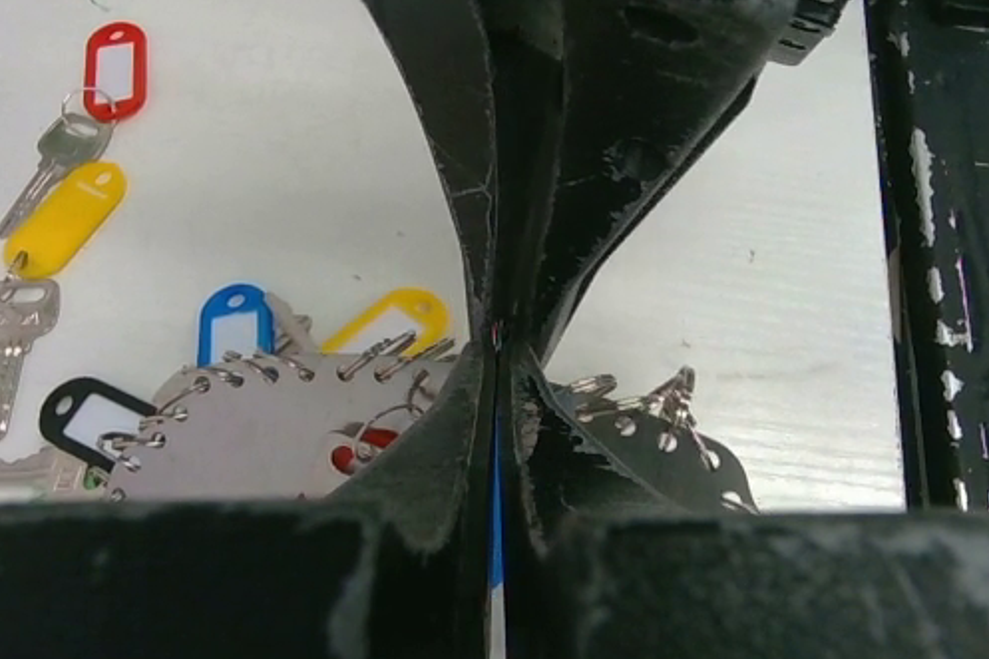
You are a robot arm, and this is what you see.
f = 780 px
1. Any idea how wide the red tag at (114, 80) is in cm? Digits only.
2.4
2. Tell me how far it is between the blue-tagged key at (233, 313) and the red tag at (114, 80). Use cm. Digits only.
11.3
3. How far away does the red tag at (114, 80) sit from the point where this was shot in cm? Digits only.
28.9
